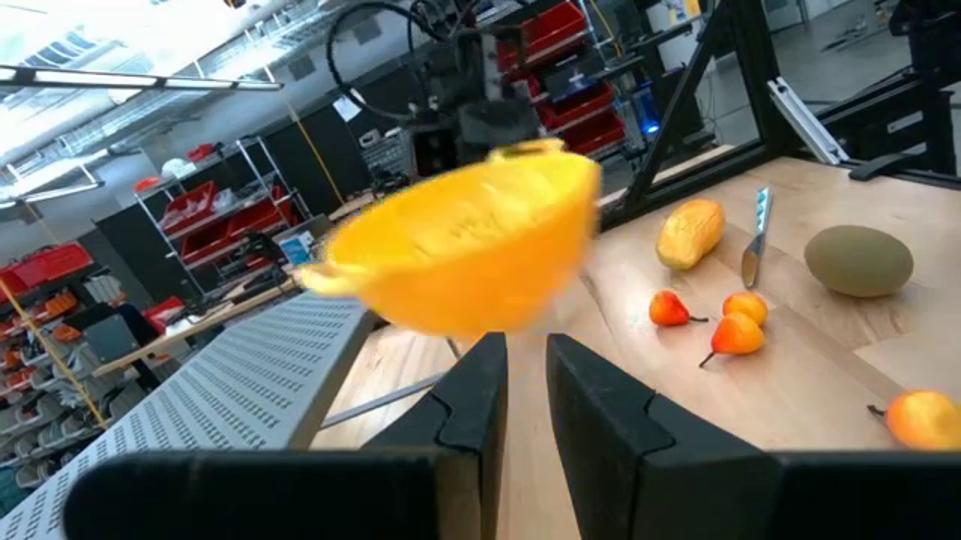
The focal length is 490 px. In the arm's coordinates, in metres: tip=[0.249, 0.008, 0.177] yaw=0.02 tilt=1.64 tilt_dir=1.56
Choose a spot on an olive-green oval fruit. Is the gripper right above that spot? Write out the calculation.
Olive-green oval fruit: at (859, 260)
Spot straight below the gripper: below the image
Error right in the image ~ 0.223 m
Error up in the image ~ 0.238 m
Image right, in the arm's axes = (cos(yaw), sin(yaw)) = (cos(0.02), sin(0.02)) = (1.000, 0.020)
Image up, in the arm's axes = (-sin(yaw), cos(yaw)) = (-0.020, 1.000)
Move = error right * image right + error up * image up = 0.223 * (1.000, 0.020) + 0.238 * (-0.020, 1.000) = (0.218, 0.242) m
Target = tip + move = (0.249, 0.008) + (0.218, 0.242) = (0.467, 0.250) m
Distance to move = sqrt(0.218**2 + 0.242**2) = 0.326 m
Lined up (within 0.02 m)? 0.326 >= 0.02, so no
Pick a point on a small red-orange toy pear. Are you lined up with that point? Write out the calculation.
Small red-orange toy pear: at (739, 336)
Spot straight below the gripper: below the image
Error right in the image ~ 0.125 m
Error up in the image ~ 0.233 m
Image right, in the arm's axes = (cos(yaw), sin(yaw)) = (cos(0.02), sin(0.02)) = (1.000, 0.020)
Image up, in the arm's axes = (-sin(yaw), cos(yaw)) = (-0.020, 1.000)
Move = error right * image right + error up * image up = 0.125 * (1.000, 0.020) + 0.233 * (-0.020, 1.000) = (0.120, 0.236) m
Target = tip + move = (0.249, 0.008) + (0.120, 0.236) = (0.369, 0.244) m
Distance to move = sqrt(0.120**2 + 0.236**2) = 0.265 m
Lined up (within 0.02 m)? 0.265 >= 0.02, so no
